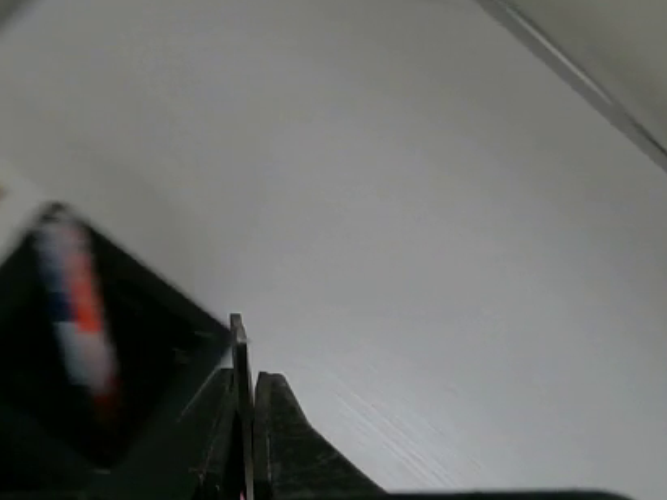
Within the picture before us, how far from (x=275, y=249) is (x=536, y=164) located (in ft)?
0.752

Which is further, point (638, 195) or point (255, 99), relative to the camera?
point (638, 195)

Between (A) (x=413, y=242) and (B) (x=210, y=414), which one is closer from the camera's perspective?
(B) (x=210, y=414)

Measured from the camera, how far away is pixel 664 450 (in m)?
0.506

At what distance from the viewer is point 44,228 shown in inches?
10.28

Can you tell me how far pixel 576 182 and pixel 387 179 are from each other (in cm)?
16.6

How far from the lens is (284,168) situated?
18.18 inches

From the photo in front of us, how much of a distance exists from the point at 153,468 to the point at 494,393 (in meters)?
0.420

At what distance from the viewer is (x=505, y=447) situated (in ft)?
1.522

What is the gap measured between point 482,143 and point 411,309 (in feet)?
0.489

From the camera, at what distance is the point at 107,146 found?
424 mm

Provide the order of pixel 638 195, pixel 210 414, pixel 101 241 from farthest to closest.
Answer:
pixel 638 195, pixel 101 241, pixel 210 414

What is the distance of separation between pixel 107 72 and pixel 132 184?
0.081 m

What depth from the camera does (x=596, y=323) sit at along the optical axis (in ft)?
1.684

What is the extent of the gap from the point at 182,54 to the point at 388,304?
23.1 cm

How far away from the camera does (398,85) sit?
508mm

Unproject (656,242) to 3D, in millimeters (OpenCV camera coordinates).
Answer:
(266, -5, 551)

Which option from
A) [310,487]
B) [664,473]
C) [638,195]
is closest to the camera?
[310,487]

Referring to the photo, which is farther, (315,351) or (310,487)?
(315,351)

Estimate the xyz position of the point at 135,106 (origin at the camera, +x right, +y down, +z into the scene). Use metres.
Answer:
(-0.137, -0.098, 0.437)

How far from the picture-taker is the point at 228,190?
444 millimetres

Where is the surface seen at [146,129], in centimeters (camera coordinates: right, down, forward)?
(-12.8, -8.3, 43.6)

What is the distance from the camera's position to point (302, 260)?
449 mm
